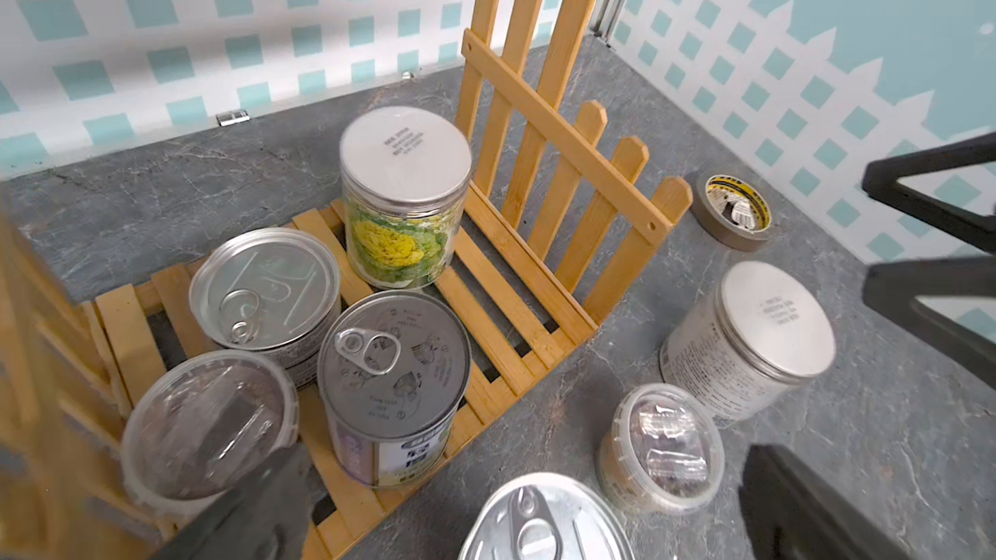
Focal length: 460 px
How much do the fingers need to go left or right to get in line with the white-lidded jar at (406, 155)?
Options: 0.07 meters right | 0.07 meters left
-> 0.07 meters left
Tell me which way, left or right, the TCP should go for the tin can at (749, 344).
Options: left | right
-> right
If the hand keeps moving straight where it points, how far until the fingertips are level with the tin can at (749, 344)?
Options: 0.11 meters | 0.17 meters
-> 0.17 meters
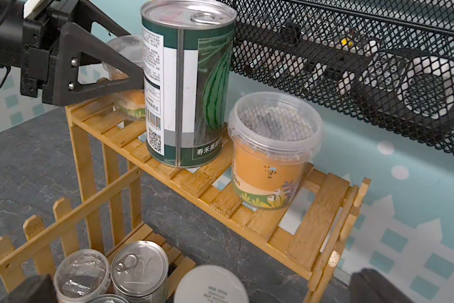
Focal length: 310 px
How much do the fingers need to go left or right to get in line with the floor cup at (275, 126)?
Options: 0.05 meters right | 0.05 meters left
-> 0.05 meters right
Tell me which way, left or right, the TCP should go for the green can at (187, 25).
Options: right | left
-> left
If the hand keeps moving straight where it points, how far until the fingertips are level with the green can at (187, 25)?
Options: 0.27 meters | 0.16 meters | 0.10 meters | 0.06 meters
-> 0.16 meters
